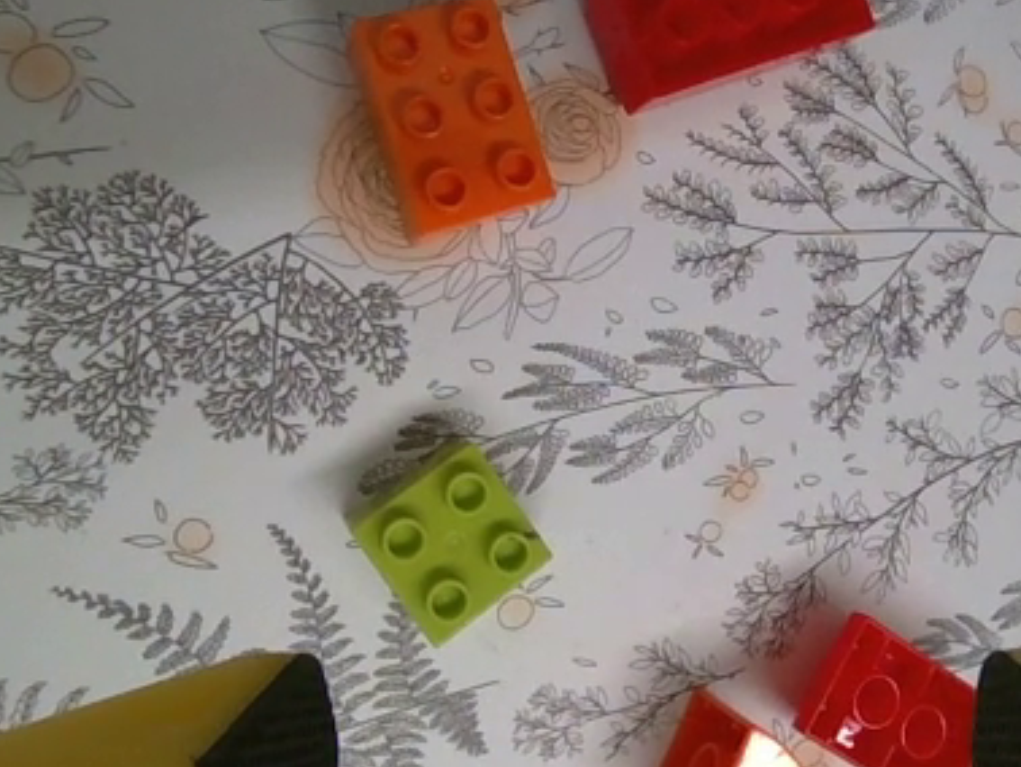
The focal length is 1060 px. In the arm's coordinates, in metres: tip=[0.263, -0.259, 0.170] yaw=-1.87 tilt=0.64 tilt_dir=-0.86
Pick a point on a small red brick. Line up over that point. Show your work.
Small red brick: at (898, 687)
Where the gripper would land: (414, 533)
Error right in the picture ≈ 0.115 m
Error up in the picture ≈ -0.044 m
Picture right, in the arm's axes = (cos(yaw), sin(yaw)) = (cos(-1.87), sin(-1.87)) = (-0.295, -0.956)
Picture up, in the arm's axes = (-sin(yaw), cos(yaw)) = (0.956, -0.295)
Move = error right · picture right + error up · picture up = 0.115 · (-0.295, -0.956) + (-0.044) · (0.956, -0.295) = (-0.076, -0.097) m
Goal = tip + move = (0.263, -0.259) + (-0.076, -0.097) = (0.187, -0.356) m
Length of the move = √((-0.076)² + (-0.097)²) = 0.123 m
Lined up before the move (within 0.02 m)? 0.123 ≥ 0.02, so no
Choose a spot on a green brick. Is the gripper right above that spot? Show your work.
Green brick: at (452, 536)
Where the gripper would land: (414, 533)
Error right in the picture ≈ 0.008 m
Error up in the picture ≈ -0.001 m
Picture right, in the arm's axes = (cos(yaw), sin(yaw)) = (cos(-1.87), sin(-1.87)) = (-0.295, -0.956)
Picture up, in the arm's axes = (-sin(yaw), cos(yaw)) = (0.956, -0.295)
Move = error right · picture right + error up · picture up = 0.008 · (-0.295, -0.956) + (-0.001) · (0.956, -0.295) = (-0.003, -0.007) m
Goal = tip + move = (0.263, -0.259) + (-0.003, -0.007) = (0.260, -0.266) m
Length of the move = √((-0.003)² + (-0.007)²) = 0.008 m
Lined up (within 0.02 m)? 0.008 < 0.02, so yes
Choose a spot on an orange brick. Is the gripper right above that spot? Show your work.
Orange brick: at (452, 112)
Where the gripper would land: (414, 533)
Error right in the picture ≈ 0.008 m
Error up in the picture ≈ 0.089 m
Picture right, in the arm's axes = (cos(yaw), sin(yaw)) = (cos(-1.87), sin(-1.87)) = (-0.295, -0.956)
Picture up, in the arm's axes = (-sin(yaw), cos(yaw)) = (0.956, -0.295)
Move = error right · picture right + error up · picture up = 0.008 · (-0.295, -0.956) + 0.089 · (0.956, -0.295) = (0.083, -0.034) m
Goal = tip + move = (0.263, -0.259) + (0.083, -0.034) = (0.346, -0.293) m
Length of the move = √(0.083² + (-0.034)²) = 0.090 m
Lined up (within 0.02 m)? 0.090 ≥ 0.02, so no
